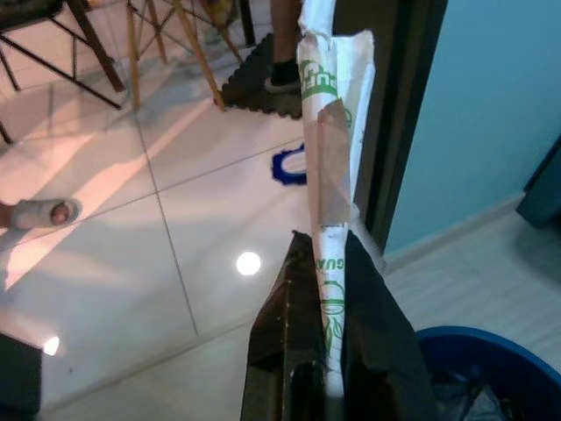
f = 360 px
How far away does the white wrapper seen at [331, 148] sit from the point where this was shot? 2.8in
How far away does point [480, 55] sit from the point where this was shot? 17.8in
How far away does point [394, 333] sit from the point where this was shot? 2.4in
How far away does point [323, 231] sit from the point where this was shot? 2.6in
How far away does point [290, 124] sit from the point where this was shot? 47.3in
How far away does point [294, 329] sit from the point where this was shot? 2.5in
